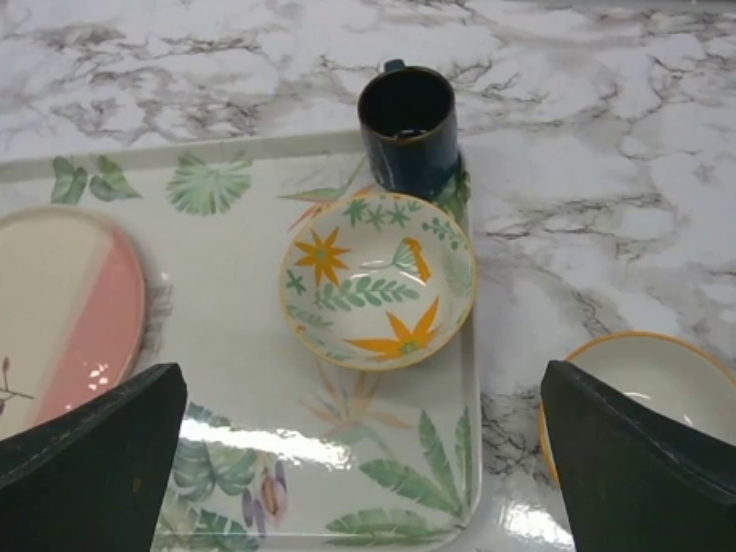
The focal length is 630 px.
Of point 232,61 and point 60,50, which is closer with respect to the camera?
point 232,61

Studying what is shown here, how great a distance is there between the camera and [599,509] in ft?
0.356

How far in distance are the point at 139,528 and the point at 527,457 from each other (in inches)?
11.89

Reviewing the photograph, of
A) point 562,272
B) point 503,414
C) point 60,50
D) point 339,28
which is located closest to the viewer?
point 503,414

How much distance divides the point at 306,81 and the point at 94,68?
0.703ft

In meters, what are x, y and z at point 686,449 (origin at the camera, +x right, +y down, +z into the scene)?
(0.046, 0.025, 0.089)

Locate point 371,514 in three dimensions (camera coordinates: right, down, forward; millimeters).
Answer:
(2, 145, 379)

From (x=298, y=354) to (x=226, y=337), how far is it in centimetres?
5.5

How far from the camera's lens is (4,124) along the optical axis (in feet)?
1.945

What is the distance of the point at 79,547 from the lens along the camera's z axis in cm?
10.0

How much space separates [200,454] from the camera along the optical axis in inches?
16.24

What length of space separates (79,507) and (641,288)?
39.2cm

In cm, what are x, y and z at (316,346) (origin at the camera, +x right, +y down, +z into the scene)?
(-3.1, 4.2, 37.8)

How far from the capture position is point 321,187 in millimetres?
491

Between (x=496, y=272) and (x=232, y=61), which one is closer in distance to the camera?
(x=496, y=272)

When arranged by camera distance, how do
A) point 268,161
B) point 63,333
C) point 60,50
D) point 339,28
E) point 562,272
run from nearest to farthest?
1. point 562,272
2. point 63,333
3. point 268,161
4. point 339,28
5. point 60,50

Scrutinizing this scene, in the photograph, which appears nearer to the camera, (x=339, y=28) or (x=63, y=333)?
(x=63, y=333)

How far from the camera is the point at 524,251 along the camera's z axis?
1.456ft

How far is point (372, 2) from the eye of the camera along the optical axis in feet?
1.909

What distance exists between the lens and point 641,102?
48.4 cm

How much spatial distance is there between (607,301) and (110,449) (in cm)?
36.8

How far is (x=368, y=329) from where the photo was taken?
1.381ft

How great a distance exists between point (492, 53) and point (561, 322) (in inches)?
9.69
